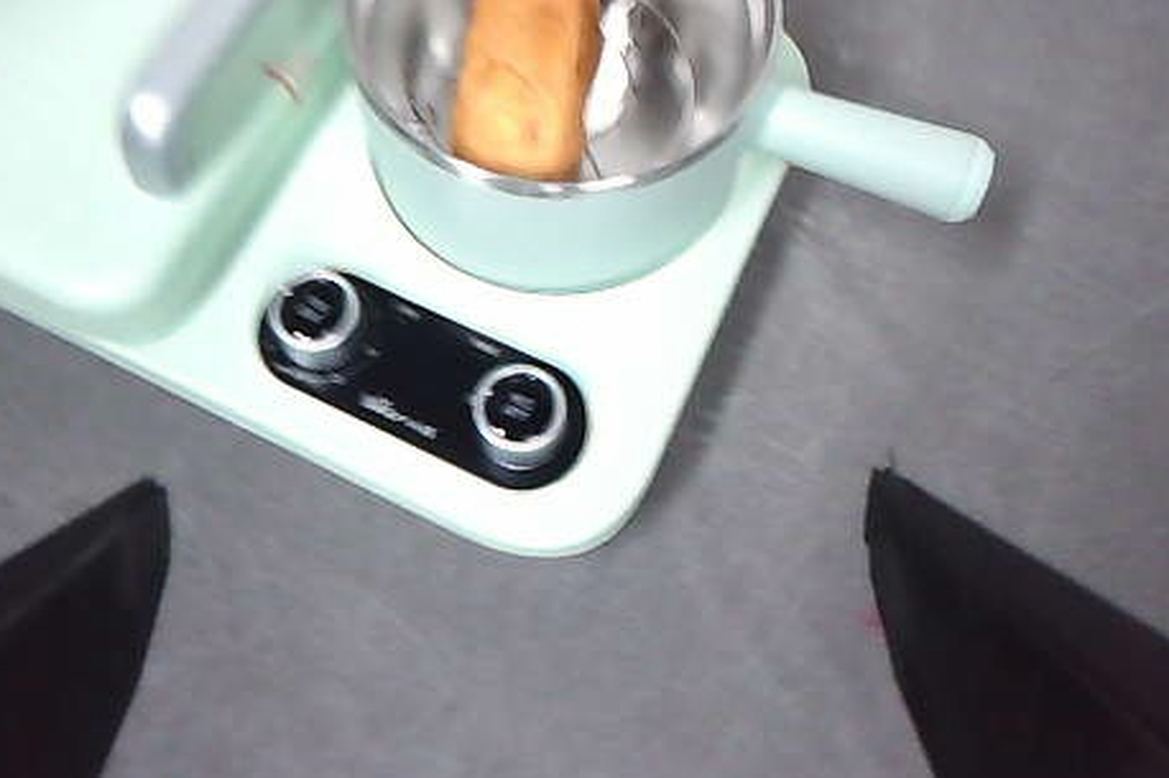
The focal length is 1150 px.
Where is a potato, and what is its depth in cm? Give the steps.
Pixel: (527, 70)
Opposite edges: (462, 56), (593, 75)
Size in the image = √((593 − 462)² + (75 − 56)²) = 132 px
True size ≈ 4.7 cm
Depth = focal length × true size / size in the image = 1150 × 4.7 / 132 = 40.9 cm
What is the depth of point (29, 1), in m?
0.47
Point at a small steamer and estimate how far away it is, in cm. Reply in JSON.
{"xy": [562, 228], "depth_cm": 39.7}
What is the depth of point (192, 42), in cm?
41.7
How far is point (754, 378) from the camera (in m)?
0.49
